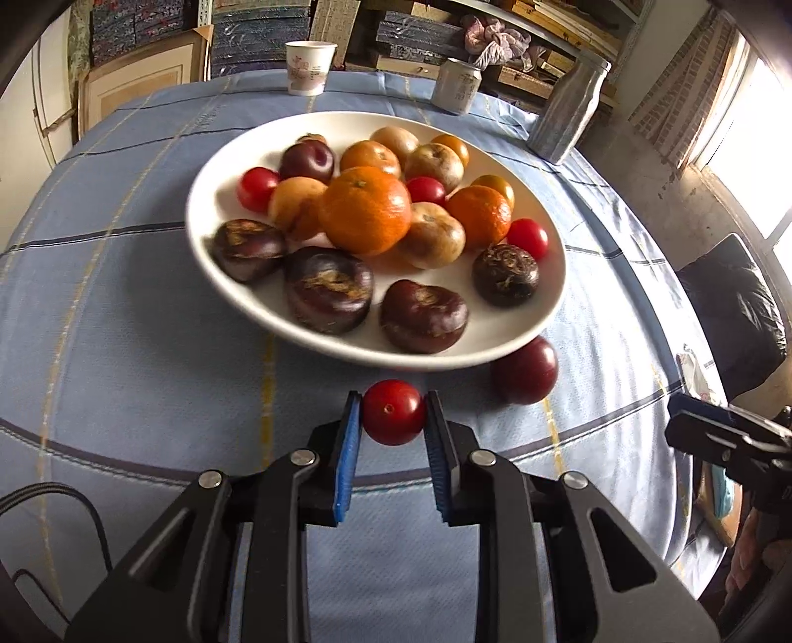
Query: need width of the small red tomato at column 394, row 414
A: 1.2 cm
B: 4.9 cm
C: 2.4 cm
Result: C
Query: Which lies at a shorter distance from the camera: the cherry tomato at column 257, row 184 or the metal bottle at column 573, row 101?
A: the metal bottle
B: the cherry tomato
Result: B
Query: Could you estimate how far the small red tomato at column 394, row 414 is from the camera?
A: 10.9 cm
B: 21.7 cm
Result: A
